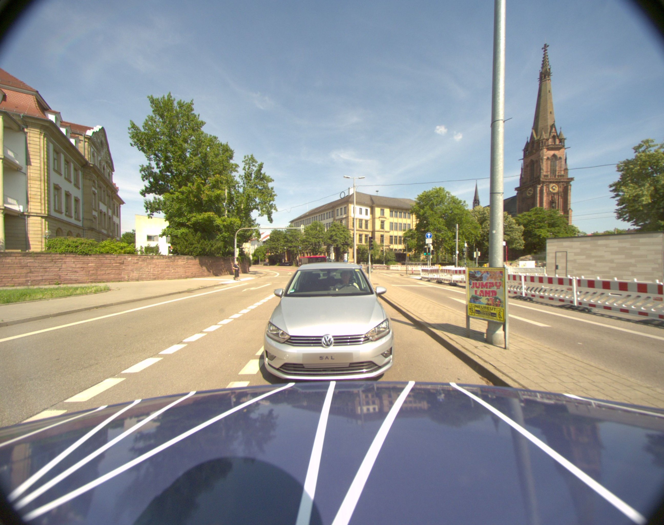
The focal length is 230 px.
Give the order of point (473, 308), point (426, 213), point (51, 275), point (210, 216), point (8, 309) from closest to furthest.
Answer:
1. point (473, 308)
2. point (8, 309)
3. point (51, 275)
4. point (210, 216)
5. point (426, 213)

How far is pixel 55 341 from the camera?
5.48 meters

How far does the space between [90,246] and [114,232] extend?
3595cm

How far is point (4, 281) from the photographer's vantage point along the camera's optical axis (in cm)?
1432

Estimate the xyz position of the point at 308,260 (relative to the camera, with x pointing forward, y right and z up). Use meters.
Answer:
(56.67, -6.16, 1.12)

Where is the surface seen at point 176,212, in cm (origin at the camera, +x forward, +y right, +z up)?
(2528, -1700, 567)

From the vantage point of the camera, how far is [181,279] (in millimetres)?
22892

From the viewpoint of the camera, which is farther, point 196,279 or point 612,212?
point 612,212

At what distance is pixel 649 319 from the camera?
6043 millimetres

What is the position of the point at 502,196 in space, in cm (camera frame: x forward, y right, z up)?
(364, 264, 106)

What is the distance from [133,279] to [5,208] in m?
12.8

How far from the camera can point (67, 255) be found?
1623 centimetres

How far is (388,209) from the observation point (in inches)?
2918

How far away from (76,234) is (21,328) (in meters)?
33.6

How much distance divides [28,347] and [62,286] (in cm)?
1627

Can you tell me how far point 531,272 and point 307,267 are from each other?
42.4 meters

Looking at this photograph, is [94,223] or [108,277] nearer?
[108,277]

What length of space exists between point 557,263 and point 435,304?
912 cm

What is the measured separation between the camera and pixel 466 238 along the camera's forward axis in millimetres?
57956

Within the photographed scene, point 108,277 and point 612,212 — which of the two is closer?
point 108,277

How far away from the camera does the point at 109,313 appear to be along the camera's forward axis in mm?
8680

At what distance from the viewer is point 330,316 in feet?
10.5

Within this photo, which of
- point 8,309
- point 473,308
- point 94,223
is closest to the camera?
point 473,308
